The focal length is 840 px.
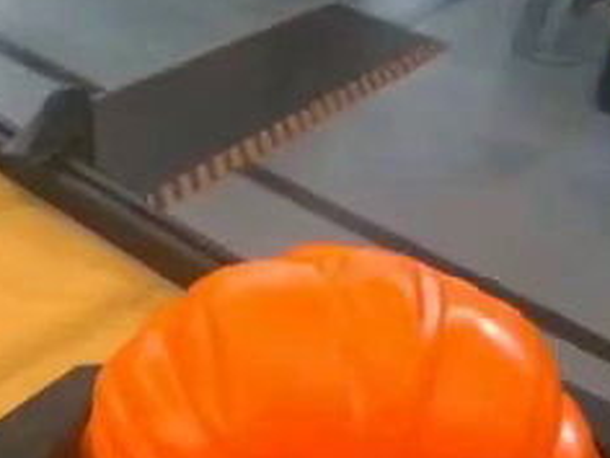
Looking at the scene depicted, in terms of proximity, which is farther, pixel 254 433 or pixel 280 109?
pixel 280 109

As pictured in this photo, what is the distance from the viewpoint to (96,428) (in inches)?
3.28

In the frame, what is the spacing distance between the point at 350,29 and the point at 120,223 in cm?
270.3

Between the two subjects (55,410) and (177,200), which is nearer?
(55,410)

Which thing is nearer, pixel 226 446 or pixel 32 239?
pixel 226 446

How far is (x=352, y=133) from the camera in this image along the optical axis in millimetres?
2496

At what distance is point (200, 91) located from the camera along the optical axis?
7.986 ft

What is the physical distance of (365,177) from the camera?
229.5cm

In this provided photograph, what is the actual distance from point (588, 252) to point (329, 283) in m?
2.194

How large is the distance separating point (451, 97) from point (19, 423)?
281.2cm

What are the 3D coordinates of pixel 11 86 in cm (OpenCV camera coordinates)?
(-79.0, -38.1, 221.5)

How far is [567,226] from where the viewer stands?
2261 mm

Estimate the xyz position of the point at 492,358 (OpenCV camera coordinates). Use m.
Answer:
(0.018, 0.013, 0.083)

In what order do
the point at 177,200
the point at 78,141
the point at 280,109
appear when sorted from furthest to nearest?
the point at 280,109 > the point at 177,200 > the point at 78,141

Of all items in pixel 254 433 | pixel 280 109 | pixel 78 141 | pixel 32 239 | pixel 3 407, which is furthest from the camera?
pixel 280 109

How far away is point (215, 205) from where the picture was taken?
2.013 m

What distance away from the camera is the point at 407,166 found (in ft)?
7.831

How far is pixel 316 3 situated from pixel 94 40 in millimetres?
927

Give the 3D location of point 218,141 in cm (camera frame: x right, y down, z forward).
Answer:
(-23.1, -22.6, 219.3)

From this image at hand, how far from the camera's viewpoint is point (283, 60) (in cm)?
269.6

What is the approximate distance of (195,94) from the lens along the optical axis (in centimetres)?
241.3

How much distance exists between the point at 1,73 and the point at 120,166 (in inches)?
20.98
